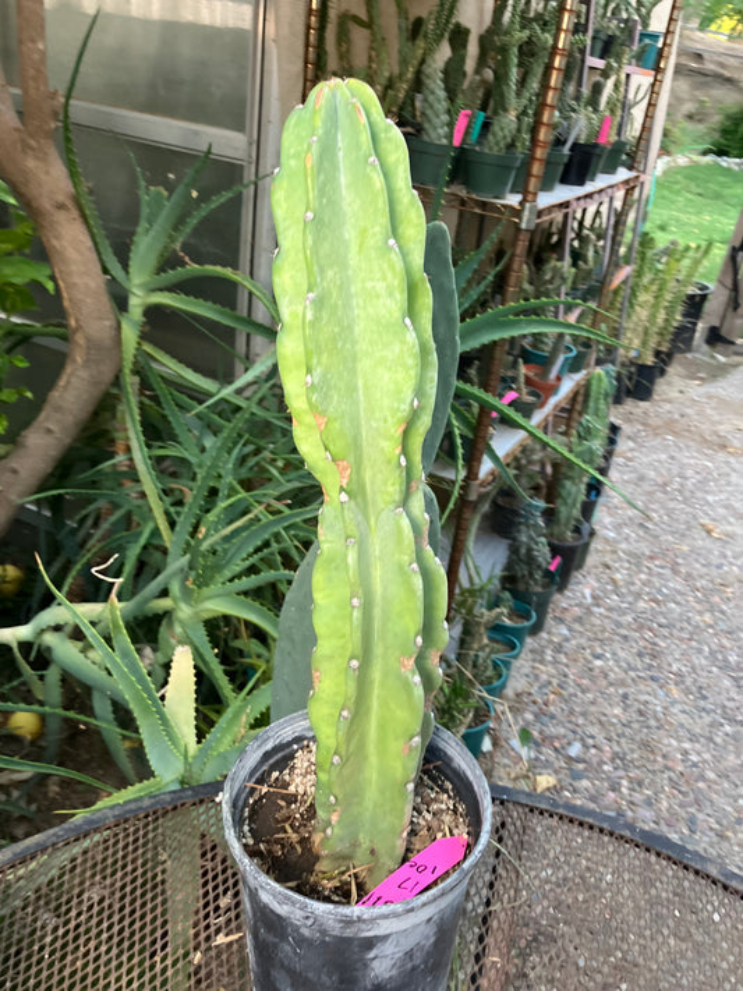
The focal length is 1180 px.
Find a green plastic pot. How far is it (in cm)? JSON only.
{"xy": [537, 600], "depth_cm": 198.0}
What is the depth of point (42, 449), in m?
1.414
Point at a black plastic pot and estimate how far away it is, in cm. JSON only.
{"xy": [690, 318], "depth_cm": 356.1}
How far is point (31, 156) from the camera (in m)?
1.311
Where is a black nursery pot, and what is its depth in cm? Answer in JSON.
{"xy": [569, 555], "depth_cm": 211.6}
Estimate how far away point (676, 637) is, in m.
2.066
